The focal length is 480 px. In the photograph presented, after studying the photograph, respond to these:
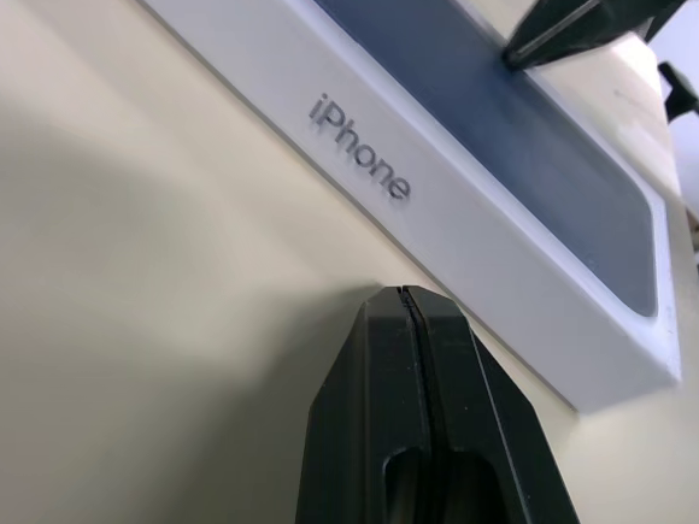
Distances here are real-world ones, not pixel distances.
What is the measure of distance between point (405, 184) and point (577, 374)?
0.06 metres

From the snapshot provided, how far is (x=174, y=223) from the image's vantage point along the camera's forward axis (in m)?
0.09

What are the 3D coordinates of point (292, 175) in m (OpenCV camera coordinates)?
(-0.013, -0.020, 0.108)

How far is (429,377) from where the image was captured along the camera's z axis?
6.5 centimetres

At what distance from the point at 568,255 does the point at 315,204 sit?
0.06 meters

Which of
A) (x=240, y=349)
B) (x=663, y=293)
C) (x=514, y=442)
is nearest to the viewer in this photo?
(x=514, y=442)

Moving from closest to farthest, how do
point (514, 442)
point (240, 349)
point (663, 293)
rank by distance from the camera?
point (514, 442)
point (240, 349)
point (663, 293)

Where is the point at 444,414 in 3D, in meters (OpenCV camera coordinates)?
(0.012, 0.019, 0.059)

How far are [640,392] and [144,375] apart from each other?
0.10 metres

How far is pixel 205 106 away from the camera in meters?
0.10

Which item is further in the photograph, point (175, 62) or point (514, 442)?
point (175, 62)

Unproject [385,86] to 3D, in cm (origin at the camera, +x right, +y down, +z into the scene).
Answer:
(0.7, -3.6, 9.6)

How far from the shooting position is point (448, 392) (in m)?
0.06

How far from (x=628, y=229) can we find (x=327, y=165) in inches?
3.50

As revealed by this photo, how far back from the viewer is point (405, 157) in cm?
9.9

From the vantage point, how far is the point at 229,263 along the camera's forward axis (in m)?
0.09

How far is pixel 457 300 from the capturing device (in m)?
0.12

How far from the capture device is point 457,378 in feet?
0.21

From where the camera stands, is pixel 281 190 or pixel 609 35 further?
pixel 609 35

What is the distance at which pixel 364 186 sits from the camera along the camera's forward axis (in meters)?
0.11

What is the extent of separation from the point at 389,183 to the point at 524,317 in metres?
0.04

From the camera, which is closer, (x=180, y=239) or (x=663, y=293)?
(x=180, y=239)

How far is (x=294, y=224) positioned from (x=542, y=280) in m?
0.05
